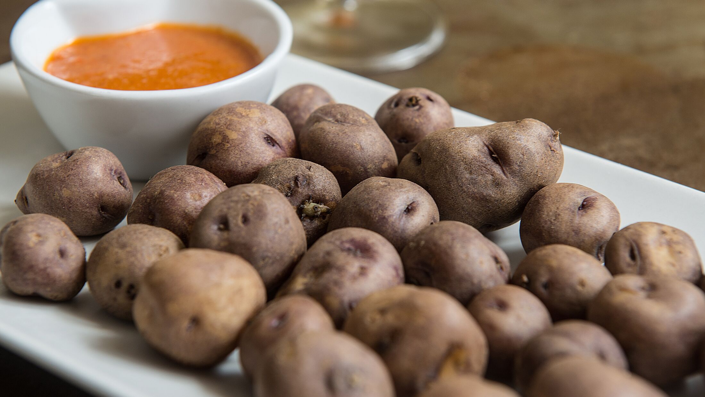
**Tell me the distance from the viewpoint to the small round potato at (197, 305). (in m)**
0.297

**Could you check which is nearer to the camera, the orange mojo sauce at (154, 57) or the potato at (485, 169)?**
potato

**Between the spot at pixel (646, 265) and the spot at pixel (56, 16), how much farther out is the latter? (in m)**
0.122

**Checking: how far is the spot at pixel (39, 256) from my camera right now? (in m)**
0.322

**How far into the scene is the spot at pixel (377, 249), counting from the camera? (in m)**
0.320

